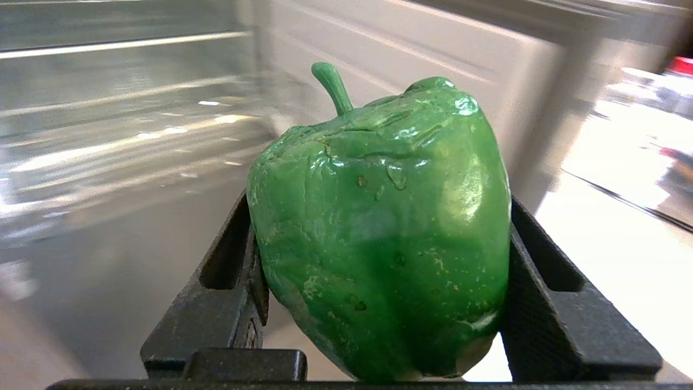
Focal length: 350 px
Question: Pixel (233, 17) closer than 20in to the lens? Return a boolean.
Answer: false

